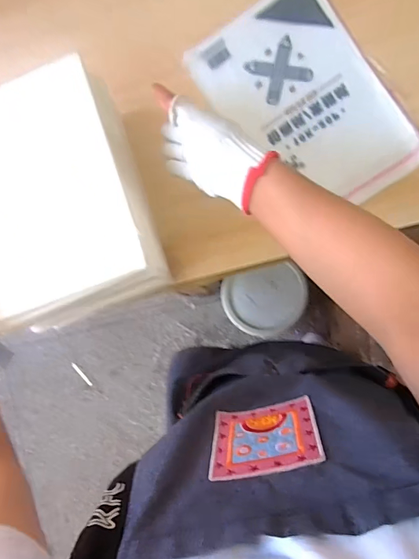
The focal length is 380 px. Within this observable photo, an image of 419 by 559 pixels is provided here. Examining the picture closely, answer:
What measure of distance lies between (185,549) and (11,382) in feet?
4.962

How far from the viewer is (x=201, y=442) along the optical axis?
28.8cm

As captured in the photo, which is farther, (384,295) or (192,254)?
(192,254)

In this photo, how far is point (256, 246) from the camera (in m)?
0.573

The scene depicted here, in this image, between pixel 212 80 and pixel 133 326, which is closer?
pixel 212 80

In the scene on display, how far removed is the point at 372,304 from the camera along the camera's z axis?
32.5 cm

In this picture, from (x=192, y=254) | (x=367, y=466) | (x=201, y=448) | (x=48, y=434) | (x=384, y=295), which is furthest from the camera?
(x=48, y=434)

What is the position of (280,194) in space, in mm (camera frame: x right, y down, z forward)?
(65, -74, 367)

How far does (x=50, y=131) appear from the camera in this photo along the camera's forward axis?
496mm

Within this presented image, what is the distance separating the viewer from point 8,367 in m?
1.481

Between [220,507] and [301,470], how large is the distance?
0.059 metres

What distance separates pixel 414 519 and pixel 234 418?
0.160 meters

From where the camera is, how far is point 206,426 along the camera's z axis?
306mm

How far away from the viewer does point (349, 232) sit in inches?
13.19

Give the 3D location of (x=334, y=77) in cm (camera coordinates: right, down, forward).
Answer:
(16.9, -26.9, 57.2)

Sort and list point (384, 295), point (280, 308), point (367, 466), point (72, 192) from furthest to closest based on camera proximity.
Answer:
1. point (280, 308)
2. point (72, 192)
3. point (384, 295)
4. point (367, 466)

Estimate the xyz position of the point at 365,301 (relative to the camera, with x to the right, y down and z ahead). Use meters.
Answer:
(0.133, 0.021, 0.330)

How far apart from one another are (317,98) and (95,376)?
1.204m

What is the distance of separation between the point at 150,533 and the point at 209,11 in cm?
72.3

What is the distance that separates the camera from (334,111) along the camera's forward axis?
57.2 cm

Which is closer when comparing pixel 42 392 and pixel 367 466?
pixel 367 466

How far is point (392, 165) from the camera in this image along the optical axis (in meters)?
0.547

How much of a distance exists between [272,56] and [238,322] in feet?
2.391
